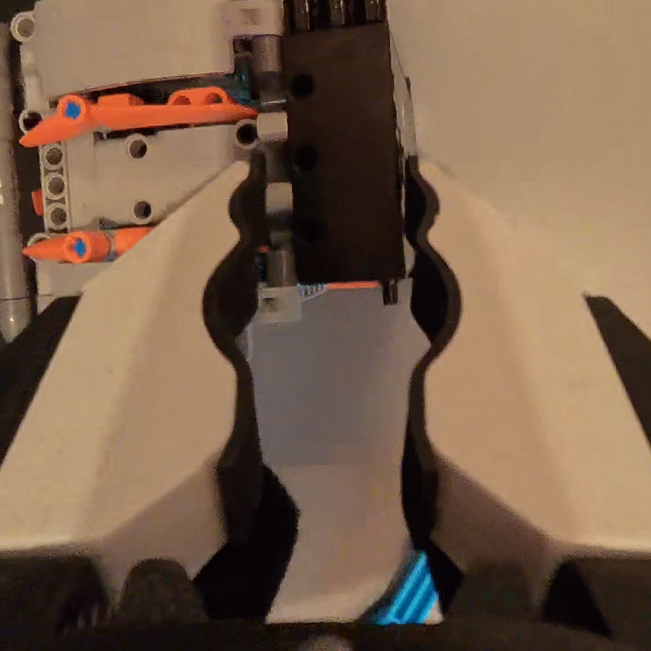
the model at (136, 122) range from camera:
5.7 inches
depth to the black block at (342, 156):
5.4 inches
extra depth of point (372, 579) over point (167, 533):
7.7 inches
closest between point (351, 580) and point (78, 627):
Point (78, 627)
point (254, 491) depth:
3.2 inches
line length the black block at (342, 156) to the model at (136, 122):
1.9 inches
d(point (254, 491), point (167, 533)):
0.5 inches
